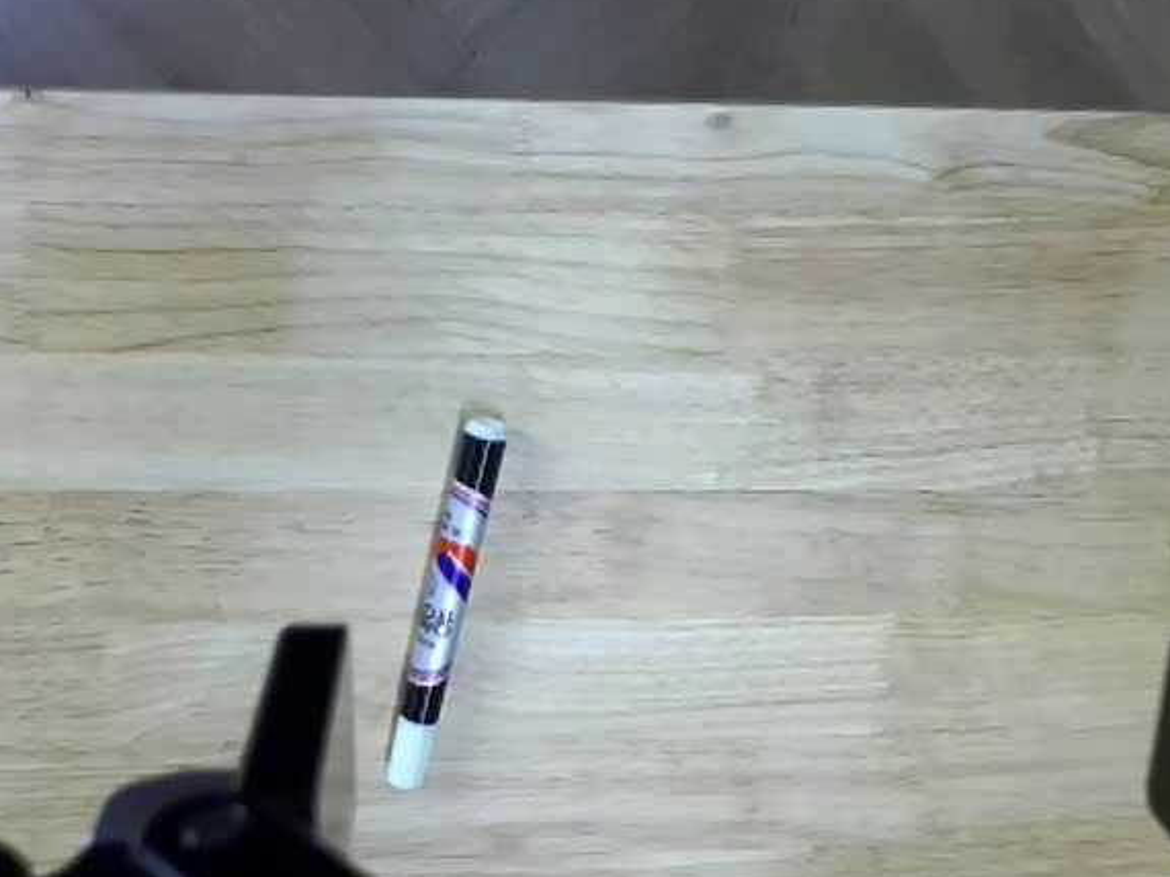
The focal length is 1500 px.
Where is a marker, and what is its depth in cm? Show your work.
Location: (478, 439)
Edges: (398, 788), (487, 417)
Apparent size = sqrt((487 - 398)^2 + (788 - 417)^2) = 382 px
True size ≈ 14.8 cm
Depth = focal length * true size / apparent size = 1500 * 14.8 / 382 = 58.1 cm
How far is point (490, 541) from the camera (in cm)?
55.7
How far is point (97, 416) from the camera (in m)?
0.530
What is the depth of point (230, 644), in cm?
56.2
